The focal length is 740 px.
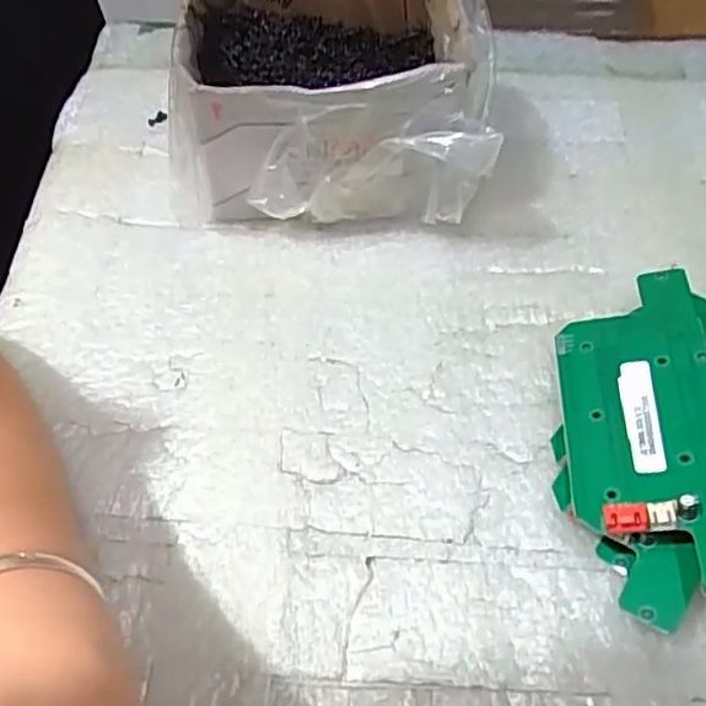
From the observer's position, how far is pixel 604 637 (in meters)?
0.26

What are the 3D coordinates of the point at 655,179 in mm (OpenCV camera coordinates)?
(149, -86, 375)

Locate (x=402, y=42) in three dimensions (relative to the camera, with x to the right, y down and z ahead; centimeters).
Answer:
(2.4, -15.6, 37.3)

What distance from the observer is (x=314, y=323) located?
324mm

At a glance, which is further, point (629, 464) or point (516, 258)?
point (516, 258)

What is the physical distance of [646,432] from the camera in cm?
27.2

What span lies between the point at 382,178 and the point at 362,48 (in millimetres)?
82

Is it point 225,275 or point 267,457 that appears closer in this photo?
point 267,457

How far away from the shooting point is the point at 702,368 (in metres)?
0.29

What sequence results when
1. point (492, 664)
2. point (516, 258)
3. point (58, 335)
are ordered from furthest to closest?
1. point (516, 258)
2. point (58, 335)
3. point (492, 664)

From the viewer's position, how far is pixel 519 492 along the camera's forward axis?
28.6 centimetres

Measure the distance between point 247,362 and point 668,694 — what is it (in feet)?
0.64

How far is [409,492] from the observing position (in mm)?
282

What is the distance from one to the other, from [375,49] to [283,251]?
11.1cm

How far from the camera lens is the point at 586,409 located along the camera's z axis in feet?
0.95

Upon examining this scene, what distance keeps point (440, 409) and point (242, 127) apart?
0.14 meters

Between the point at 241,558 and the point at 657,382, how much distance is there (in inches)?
6.64

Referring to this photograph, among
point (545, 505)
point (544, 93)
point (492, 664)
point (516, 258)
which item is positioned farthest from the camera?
point (544, 93)

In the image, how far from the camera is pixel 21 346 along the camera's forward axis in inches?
12.28

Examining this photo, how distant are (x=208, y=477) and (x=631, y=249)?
22.1 cm

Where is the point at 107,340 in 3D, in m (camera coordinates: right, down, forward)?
(-0.107, -0.005, 0.316)

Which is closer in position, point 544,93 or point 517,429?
point 517,429

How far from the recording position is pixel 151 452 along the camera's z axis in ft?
0.95
